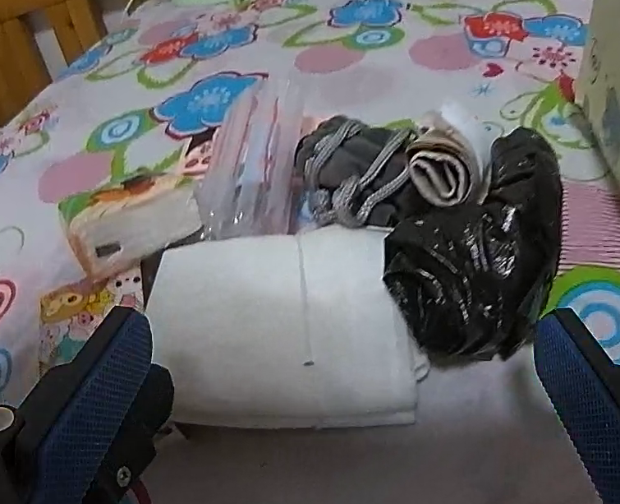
Looking through the camera, the spot at (592, 83) is about 20.5 cm away.
Looking through the camera, the spot at (89, 501) is about 8.2 cm away.
Looking through the camera, the spot at (583, 24) is about 32.8 cm away.
Looking through the camera, the spot at (149, 497) is about 14.6 cm away.
Looking through the camera, the spot at (321, 293) is about 16.0 cm away.
